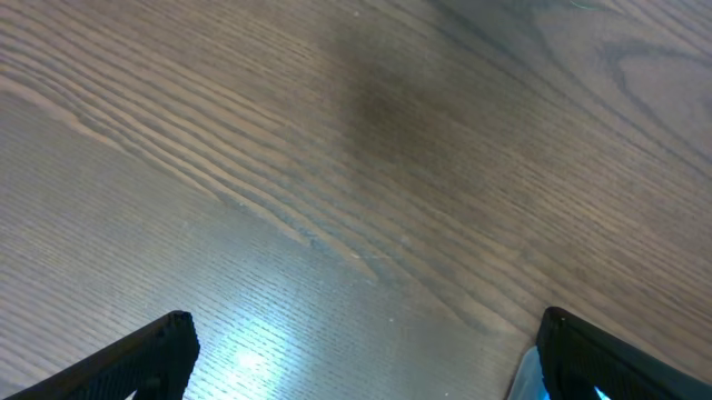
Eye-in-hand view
the surface at column 317, row 217 distance from viewpoint: 0.28 m.
the surface at column 317, row 217 to the surface at column 315, row 336 straight line: 0.09 m.
distance from camera to the surface at column 315, row 336: 0.28 m.
